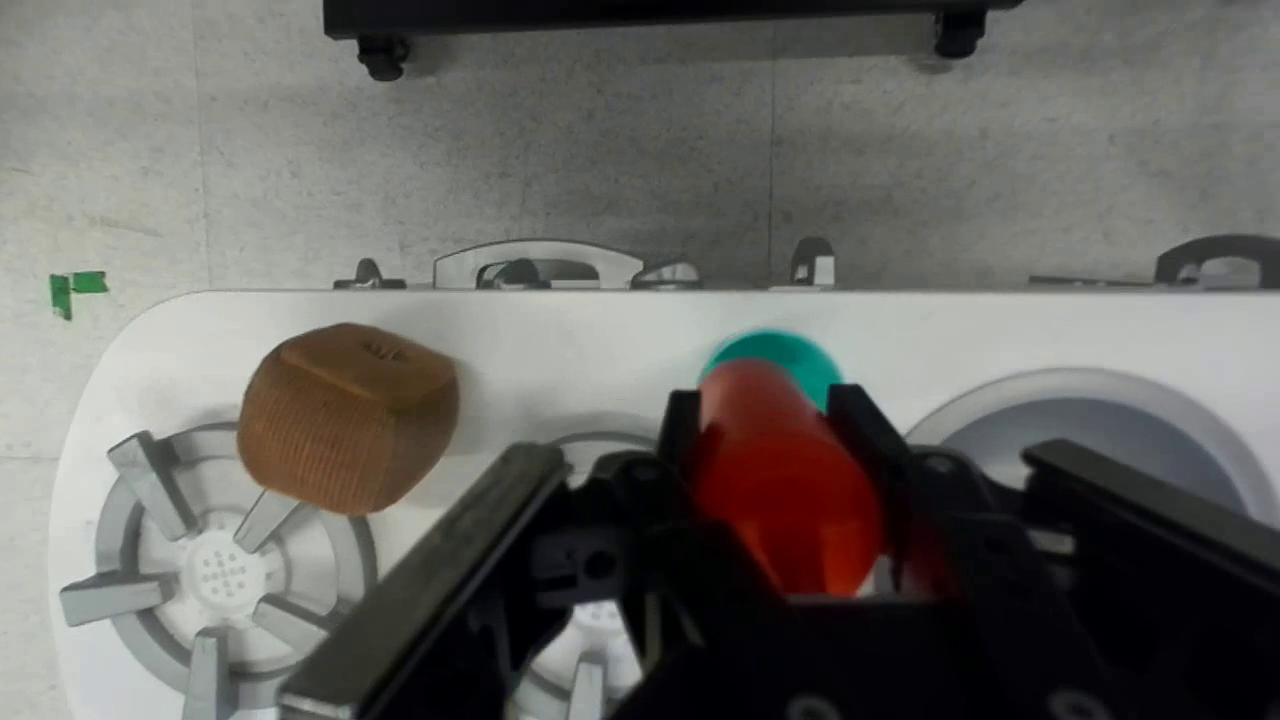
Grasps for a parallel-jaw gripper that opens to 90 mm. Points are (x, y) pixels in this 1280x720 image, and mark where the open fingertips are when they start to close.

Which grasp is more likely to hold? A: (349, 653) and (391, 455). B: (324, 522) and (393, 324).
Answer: B

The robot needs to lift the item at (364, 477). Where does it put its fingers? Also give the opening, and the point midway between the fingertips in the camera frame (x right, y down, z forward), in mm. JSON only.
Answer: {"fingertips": [[333, 523], [378, 318]], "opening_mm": 83, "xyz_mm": [-108, 23, 280]}

